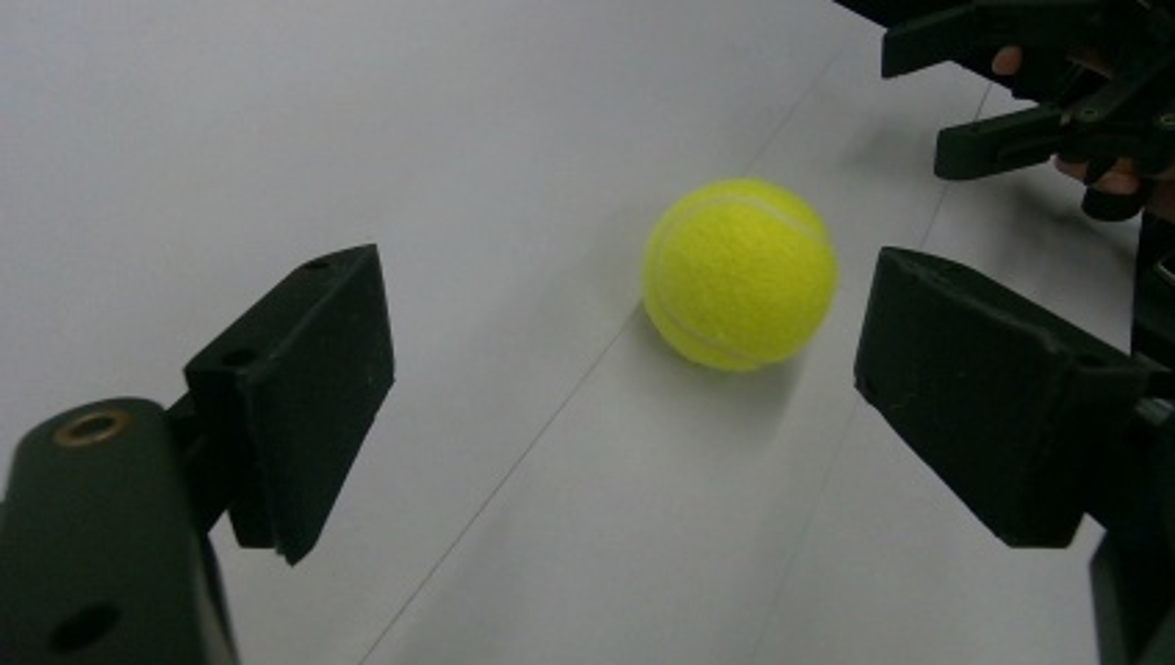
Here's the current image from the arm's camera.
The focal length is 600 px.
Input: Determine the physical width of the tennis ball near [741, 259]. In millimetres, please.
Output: Approx. 62 millimetres.
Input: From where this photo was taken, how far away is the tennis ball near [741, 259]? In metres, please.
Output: Approx. 0.184 metres.
